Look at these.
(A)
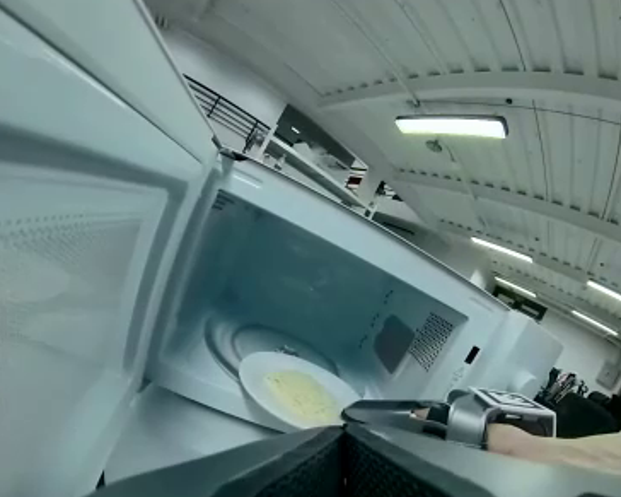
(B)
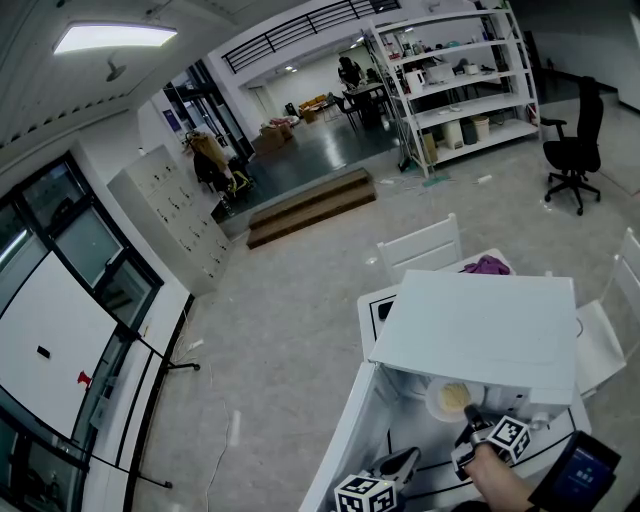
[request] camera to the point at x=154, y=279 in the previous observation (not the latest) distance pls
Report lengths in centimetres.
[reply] 18.1 centimetres from the camera.
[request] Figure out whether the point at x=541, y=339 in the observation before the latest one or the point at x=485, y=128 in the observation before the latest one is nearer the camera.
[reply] The point at x=541, y=339 in the observation before the latest one sits closer.
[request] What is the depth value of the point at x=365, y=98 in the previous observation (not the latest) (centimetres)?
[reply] Roughly 284.0 centimetres.
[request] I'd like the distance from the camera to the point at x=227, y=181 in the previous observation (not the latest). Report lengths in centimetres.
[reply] 22.0 centimetres, roughly.
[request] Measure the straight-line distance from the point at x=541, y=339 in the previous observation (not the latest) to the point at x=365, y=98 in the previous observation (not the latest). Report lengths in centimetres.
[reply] roughly 323.4 centimetres
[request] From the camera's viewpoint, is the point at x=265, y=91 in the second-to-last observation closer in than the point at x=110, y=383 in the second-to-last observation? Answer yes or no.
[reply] No
